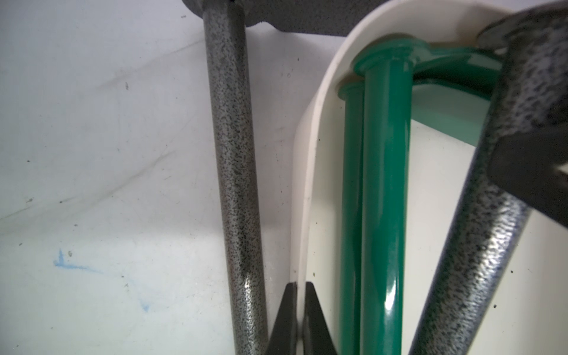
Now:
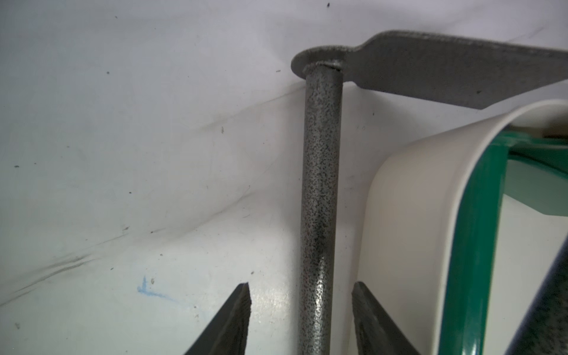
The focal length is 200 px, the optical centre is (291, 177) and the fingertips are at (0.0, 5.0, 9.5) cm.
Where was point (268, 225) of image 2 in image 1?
[193, 185]
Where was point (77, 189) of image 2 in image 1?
out of view
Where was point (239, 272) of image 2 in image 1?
[167, 236]
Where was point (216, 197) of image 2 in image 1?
[130, 160]
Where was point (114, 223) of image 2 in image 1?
[15, 196]
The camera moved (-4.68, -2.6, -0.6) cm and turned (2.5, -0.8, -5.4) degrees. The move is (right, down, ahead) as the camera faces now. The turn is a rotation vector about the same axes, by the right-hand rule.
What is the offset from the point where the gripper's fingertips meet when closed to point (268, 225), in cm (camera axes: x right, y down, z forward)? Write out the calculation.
In image 1: (193, 185)
Lens distortion: small
Corrected for the turn = (193, 185) rotated by (-2.5, 0.8, 5.4) degrees = (196, 185)
Disparity in x = 196 - 268 = -72 px
Pixels from centre = 196 - 291 = -95 px
Depth = (focal length × move right - pixels from centre × move ahead) / disparity = (200 × (-4.68) - (-95) × (-0.6)) / (-72) = (-936 - 57) / (-72) = -993 / (-72) = 13.8 cm
Right of the camera ≈ -1.6 cm
Down from the camera ≈ 3.1 cm
From the fingertips = (right, down, depth) - fingertips = (-1.6, 3.1, 13.8) - (0.0, 5.0, 9.5) = (-1.6, -1.9, 4.3) cm
Would closing now pinch that exact spot? no
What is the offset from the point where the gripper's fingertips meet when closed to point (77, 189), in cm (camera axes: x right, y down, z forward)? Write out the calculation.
In image 1: out of view, so can't triangulate
Depth ≈ 11.4 cm
Right of the camera = (x - centre x) × depth / focal length = (77 - 291) × 11.4 / 200 = -12.2 cm
Down from the camera = (y - centre y) × depth / focal length = (189 - 177) × 11.4 / 200 = 0.7 cm
From the fingertips = (right, down, depth) - fingertips = (-12.2, 0.7, 11.4) - (0.0, 5.0, 9.5) = (-12.2, -4.3, 1.9) cm
Would closing now pinch that exact spot? no
